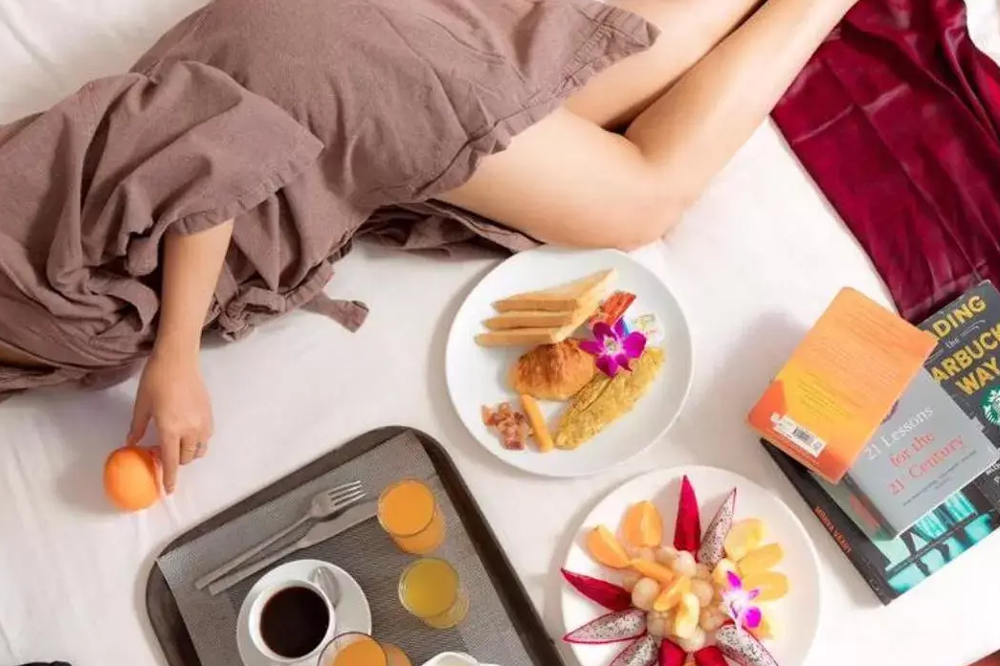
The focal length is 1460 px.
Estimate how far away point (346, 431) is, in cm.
170.5
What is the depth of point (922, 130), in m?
1.749
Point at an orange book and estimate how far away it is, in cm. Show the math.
Location: (841, 384)
Edges: (787, 453), (894, 315)
Span in pixels = √((894 − 787)² + (453 − 315)²) = 175 px
True span ≈ 18.9 cm
Distance from the camera = focal length × true span ÷ span in pixels = 1460 × 18.9 ÷ 175 = 157.7 cm
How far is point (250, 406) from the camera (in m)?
1.728
